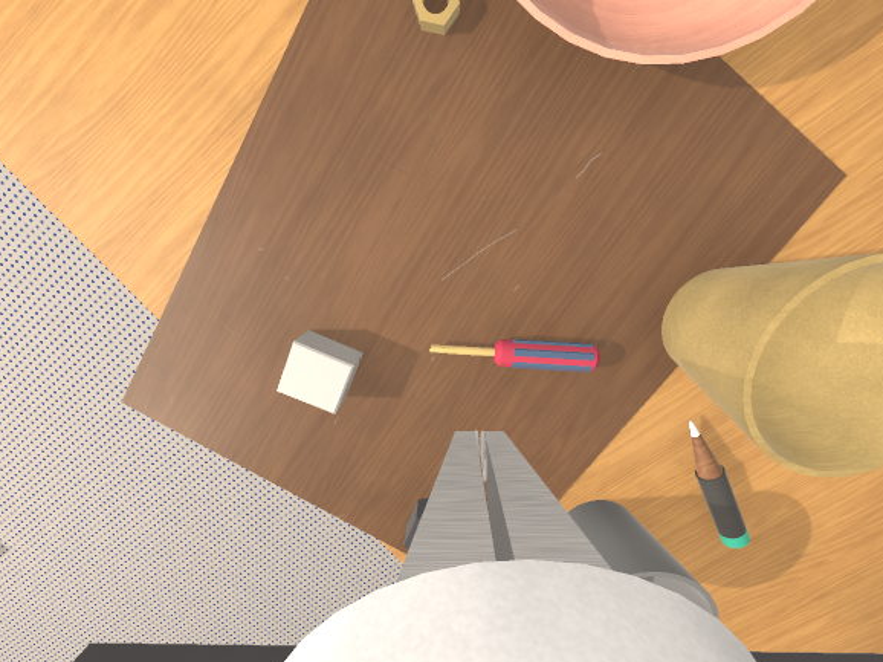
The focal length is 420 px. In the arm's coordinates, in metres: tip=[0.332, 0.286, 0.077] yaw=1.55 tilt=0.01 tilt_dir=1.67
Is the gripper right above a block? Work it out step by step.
Block: pixel (320, 372)
Spot straight below the gripper: (467, 352)
Error right in the image: about -0.081 m
Error up in the image: about -0.004 m
Image right, in the arm's axes = (cos(yaw), sin(yaw)) = (cos(1.55), sin(1.55)) = (0.021, 1.000)
Image up, in the arm's axes = (-sin(yaw), cos(yaw)) = (-1.000, 0.021)
Move = error right * image right + error up * image up = -0.081 * (0.021, 1.000) + (-0.004) * (-1.000, 0.021) = (0.002, -0.081) m
Target = tip + move = (0.332, 0.286) + (0.002, -0.081) = (0.334, 0.205) m
Length of the move = sqrt(0.002^2 + (-0.081)^2) = 0.081 m
Lined up (within 0.02 m)? 0.081 >= 0.02, so no
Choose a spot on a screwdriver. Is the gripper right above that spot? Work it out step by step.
Screwdriver: pixel (533, 353)
Spot straight below the gripper: (467, 352)
Error right in the image: about 0.036 m
Error up in the image: about 0.004 m
Image right, in the arm's axes = (cos(yaw), sin(yaw)) = (cos(1.55), sin(1.55)) = (0.021, 1.000)
Image up, in the arm's axes = (-sin(yaw), cos(yaw)) = (-1.000, 0.021)
Move = error right * image right + error up * image up = 0.036 * (0.021, 1.000) + 0.004 * (-1.000, 0.021) = (-0.003, 0.036) m
Target = tip + move = (0.332, 0.286) + (-0.003, 0.036) = (0.329, 0.322) m
Length of the move = sqrt((-0.003)^2 + 0.036^2) = 0.036 m
Lined up (within 0.02 m)? 0.036 >= 0.02, so no
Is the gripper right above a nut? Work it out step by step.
Nut: pixel (437, 20)
Spot straight below the gripper: (467, 352)
Error right in the image: about -0.016 m
Error up in the image: about 0.161 m
Image right, in the arm's axes = (cos(yaw), sin(yaw)) = (cos(1.55), sin(1.55)) = (0.021, 1.000)
Image up, in the arm's axes = (-sin(yaw), cos(yaw)) = (-1.000, 0.021)
Move = error right * image right + error up * image up = -0.016 * (0.021, 1.000) + 0.161 * (-1.000, 0.021) = (-0.161, -0.013) m
Target = tip + move = (0.332, 0.286) + (-0.161, -0.013) = (0.171, 0.273) m
Length of the move = sqrt((-0.161)^2 + (-0.013)^2) = 0.162 m
Lined up (within 0.02 m)? 0.162 >= 0.02, so no
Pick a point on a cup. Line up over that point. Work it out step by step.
Cup: pixel (822, 360)
Spot straight below the gripper: (467, 352)
Error right in the image: about 0.177 m
Error up in the image: about 0.009 m
Image right, in the arm's axes = (cos(yaw), sin(yaw)) = (cos(1.55), sin(1.55)) = (0.021, 1.000)
Image up, in the arm's axes = (-sin(yaw), cos(yaw)) = (-1.000, 0.021)
Move = error right * image right + error up * image up = 0.177 * (0.021, 1.000) + 0.009 * (-1.000, 0.021) = (-0.005, 0.177) m
Target = tip + move = (0.332, 0.286) + (-0.005, 0.177) = (0.327, 0.463) m
Length of the move = sqrt((-0.005)^2 + 0.177^2) = 0.177 m
Lined up to begin with (within 0.02 m)? 0.177 >= 0.02, so no
